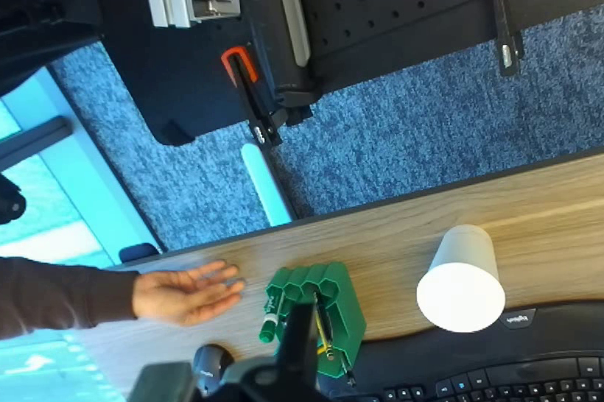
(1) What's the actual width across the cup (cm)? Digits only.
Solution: 8
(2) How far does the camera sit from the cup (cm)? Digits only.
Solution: 56
